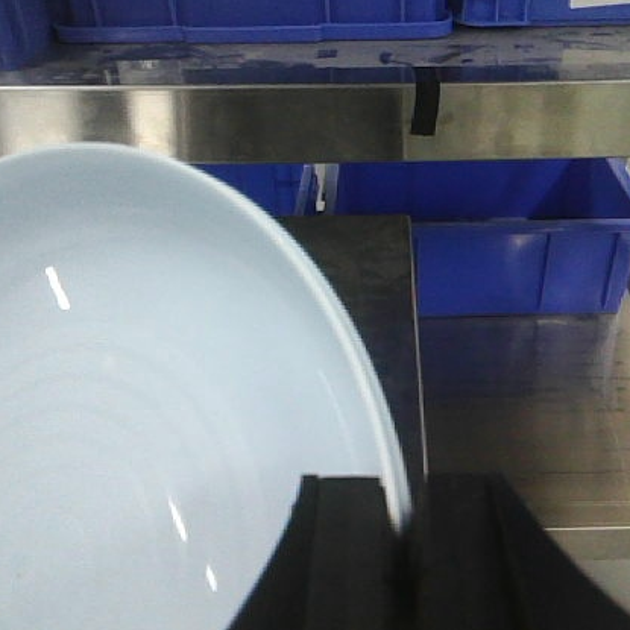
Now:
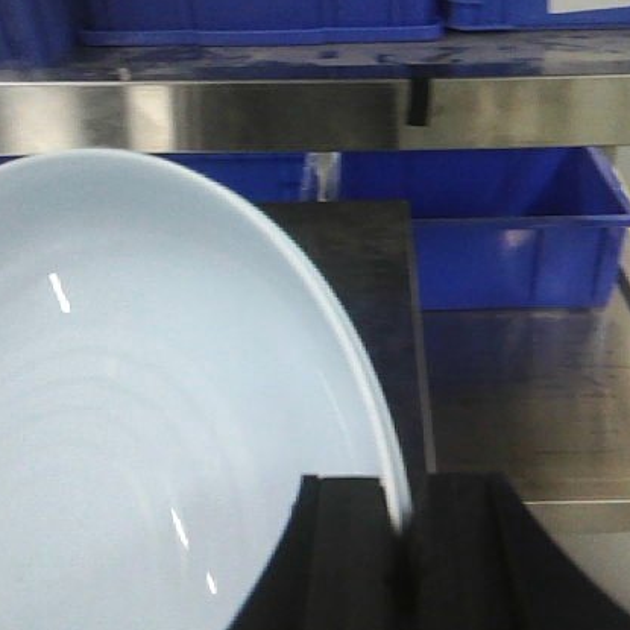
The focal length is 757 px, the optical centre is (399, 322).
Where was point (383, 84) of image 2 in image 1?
[387, 89]
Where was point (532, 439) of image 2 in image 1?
[538, 457]
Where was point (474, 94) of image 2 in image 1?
[486, 101]
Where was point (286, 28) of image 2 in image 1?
[281, 23]
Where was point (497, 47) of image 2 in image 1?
[509, 47]
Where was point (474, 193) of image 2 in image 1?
[478, 194]
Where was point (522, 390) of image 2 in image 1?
[528, 404]
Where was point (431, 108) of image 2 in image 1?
[440, 116]
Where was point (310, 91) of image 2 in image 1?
[306, 96]
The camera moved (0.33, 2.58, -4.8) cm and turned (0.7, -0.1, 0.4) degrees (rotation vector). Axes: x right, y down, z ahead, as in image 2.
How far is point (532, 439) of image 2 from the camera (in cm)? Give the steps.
Match in image 1: (538, 457)
Lens distortion: small
Without the rotation = (538, 457) rotated by (-0.7, 0.1, -0.4) degrees = (541, 466)
Shift in y = 466 - 439 = 27 px
Pixels from centre = 466 - 322 = 144 px
Depth = (focal length * move down - pixels from centre * move ahead) / shift = (757 * 2.58 - 144 * (-4.8)) / 27 = (1953.06 - (-691.2)) / 27 = 2644.26 / 27 = 97.9 cm
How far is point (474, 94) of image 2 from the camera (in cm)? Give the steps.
Match in image 1: (486, 101)
Lens distortion: small
Without the rotation = (486, 101) rotated by (-0.7, 0.1, -0.4) degrees = (486, 110)
Shift in y = 110 - 94 = 16 px
Pixels from centre = 110 - 322 = -212 px
Depth = (focal length * move down - pixels from centre * move ahead) / shift = (757 * 2.58 - (-212) * (-4.8)) / 16 = (1953.06 - 1017.6) / 16 = 935.46 / 16 = 58.5 cm
